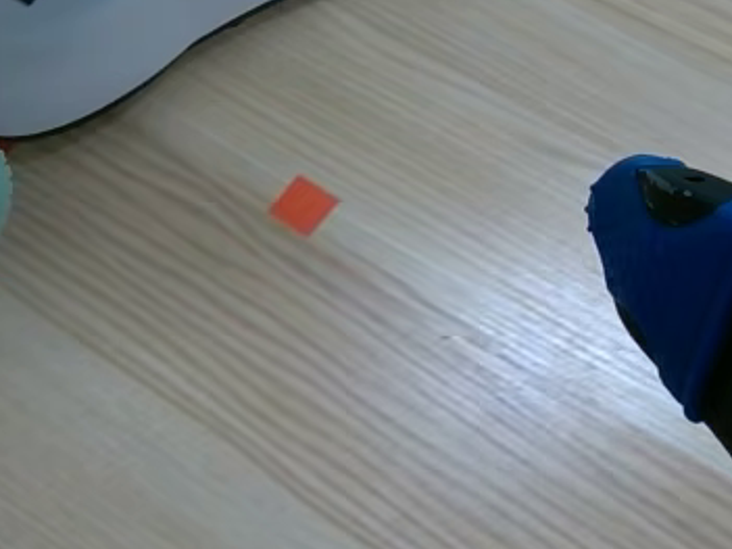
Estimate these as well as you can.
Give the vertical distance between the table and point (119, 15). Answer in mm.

52 mm

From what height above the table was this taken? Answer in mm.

272 mm

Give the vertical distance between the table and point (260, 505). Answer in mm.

0 mm

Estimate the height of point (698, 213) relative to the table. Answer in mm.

190 mm

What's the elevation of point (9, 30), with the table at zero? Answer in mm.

50 mm

